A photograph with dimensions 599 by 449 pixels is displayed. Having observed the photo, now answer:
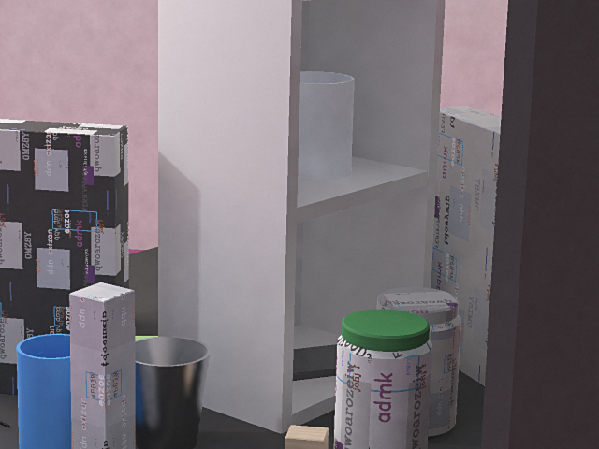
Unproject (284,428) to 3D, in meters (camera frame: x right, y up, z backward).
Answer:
(-0.014, -0.202, -1.469)

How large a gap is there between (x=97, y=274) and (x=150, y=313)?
12.66 inches

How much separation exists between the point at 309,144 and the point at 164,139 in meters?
0.149

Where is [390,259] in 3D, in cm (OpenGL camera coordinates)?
(10.1, -3.9, -164.1)

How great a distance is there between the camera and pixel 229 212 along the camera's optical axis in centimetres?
145.4

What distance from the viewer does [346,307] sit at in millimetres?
1694

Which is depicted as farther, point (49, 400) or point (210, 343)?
point (210, 343)

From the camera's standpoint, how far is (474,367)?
161.8 cm

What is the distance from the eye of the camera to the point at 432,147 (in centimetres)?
158.4

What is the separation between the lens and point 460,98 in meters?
4.732

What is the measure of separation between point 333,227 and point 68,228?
1.089 ft

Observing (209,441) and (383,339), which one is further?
(209,441)

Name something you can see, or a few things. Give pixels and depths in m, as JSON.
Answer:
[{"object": "cup", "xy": [169, 391], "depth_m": 1.383}]

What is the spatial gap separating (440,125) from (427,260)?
0.151m

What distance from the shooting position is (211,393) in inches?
59.72

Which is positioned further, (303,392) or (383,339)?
(303,392)

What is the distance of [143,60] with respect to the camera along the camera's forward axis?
483.8cm

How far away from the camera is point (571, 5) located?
882mm
